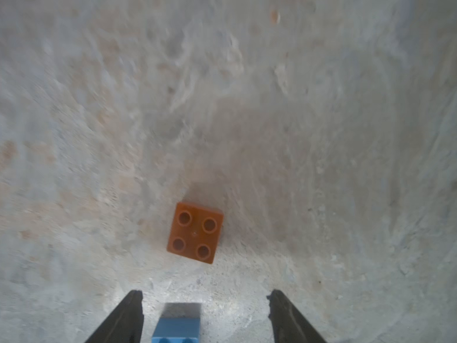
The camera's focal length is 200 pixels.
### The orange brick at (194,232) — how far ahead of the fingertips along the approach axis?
Around 1.6 in to go.

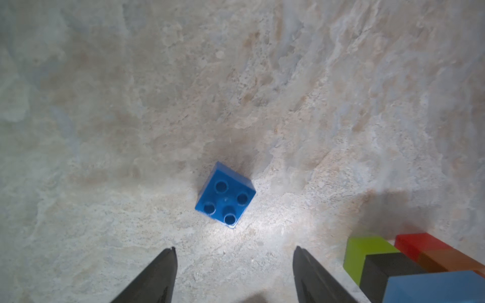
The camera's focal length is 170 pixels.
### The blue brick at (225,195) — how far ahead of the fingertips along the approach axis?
Around 1.0 in to go.

